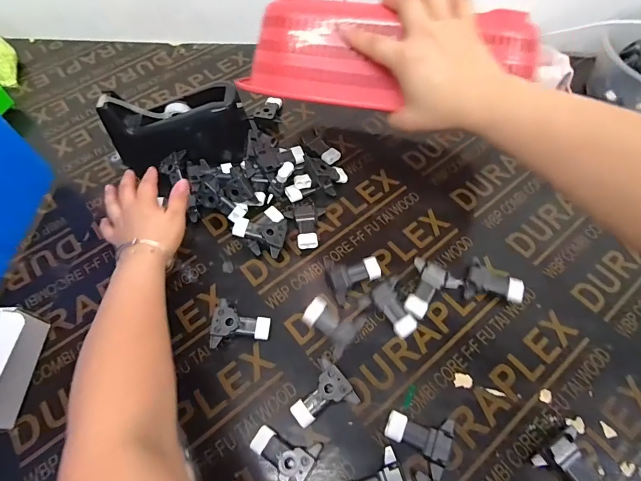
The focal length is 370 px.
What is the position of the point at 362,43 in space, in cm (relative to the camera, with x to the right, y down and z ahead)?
(3.9, -17.9, 34.1)

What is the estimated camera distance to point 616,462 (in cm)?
35.5

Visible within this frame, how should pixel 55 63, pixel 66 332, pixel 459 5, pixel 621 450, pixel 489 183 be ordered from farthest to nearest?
pixel 55 63, pixel 489 183, pixel 66 332, pixel 621 450, pixel 459 5

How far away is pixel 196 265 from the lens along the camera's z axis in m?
0.49

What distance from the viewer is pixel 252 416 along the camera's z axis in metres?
0.39

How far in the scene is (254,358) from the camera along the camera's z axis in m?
0.42

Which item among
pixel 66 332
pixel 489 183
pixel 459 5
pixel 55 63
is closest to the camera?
pixel 459 5

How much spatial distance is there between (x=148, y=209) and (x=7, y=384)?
230 millimetres

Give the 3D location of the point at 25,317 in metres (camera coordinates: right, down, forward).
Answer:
(-0.328, 0.087, 0.412)

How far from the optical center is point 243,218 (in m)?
0.48

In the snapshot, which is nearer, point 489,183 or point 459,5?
point 459,5

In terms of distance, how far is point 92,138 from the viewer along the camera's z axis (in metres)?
0.63

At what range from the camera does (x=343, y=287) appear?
1.472 ft

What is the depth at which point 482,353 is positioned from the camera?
1.365ft

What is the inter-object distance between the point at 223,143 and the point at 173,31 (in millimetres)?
380

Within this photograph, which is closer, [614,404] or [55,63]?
[614,404]

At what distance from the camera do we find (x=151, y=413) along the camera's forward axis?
0.27m

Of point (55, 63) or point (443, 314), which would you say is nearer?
point (443, 314)

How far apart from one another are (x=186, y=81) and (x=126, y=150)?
0.20 metres

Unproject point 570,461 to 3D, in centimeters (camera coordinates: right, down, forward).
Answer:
(24.0, 21.4, 34.5)

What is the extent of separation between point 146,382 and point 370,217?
34.2cm

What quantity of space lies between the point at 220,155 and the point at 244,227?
0.15 meters

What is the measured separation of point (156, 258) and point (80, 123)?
0.41 metres
